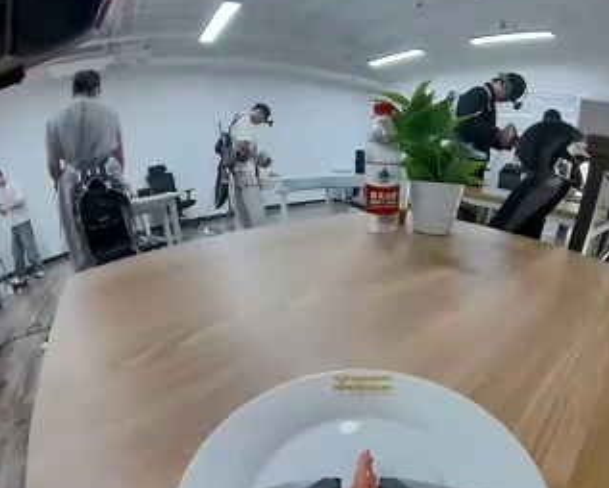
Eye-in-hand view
What's the depth to the spot at [511, 454]? Roughly is fine.
3 inches
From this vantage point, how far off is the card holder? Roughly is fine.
no card holder visible
Guess how far the spot at [415, 425] is from the lens. Roughly is fine.
5 inches
Point to a red-labelled bottle, then give the depth in inches.
[385, 166], 21 inches
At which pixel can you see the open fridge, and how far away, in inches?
not in this picture
Point to the potted plant.
[429, 137]
